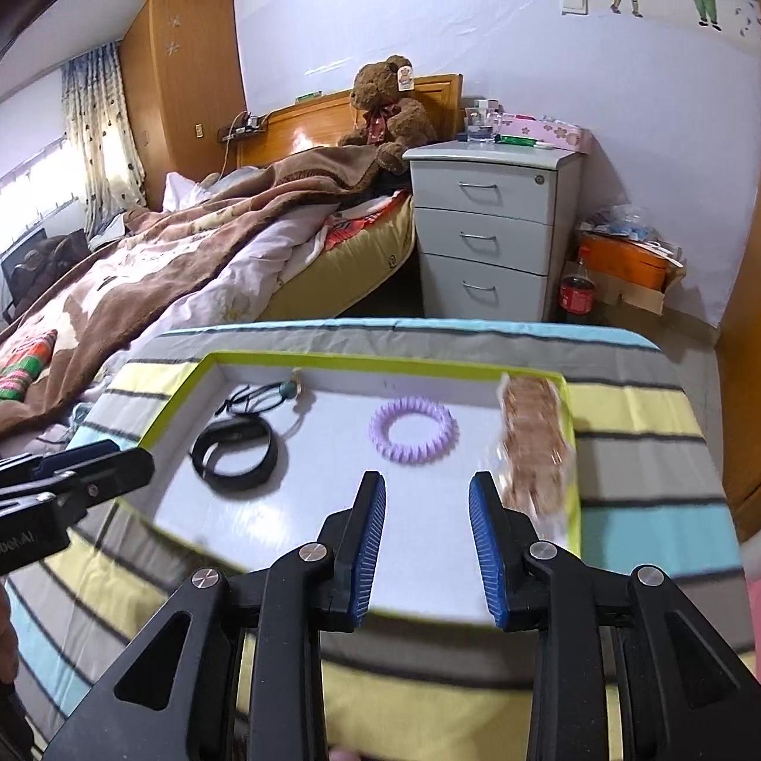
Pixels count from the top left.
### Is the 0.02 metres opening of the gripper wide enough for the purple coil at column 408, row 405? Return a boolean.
false

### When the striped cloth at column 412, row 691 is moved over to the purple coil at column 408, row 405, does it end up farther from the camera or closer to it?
farther

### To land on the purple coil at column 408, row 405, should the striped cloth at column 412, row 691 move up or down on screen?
up

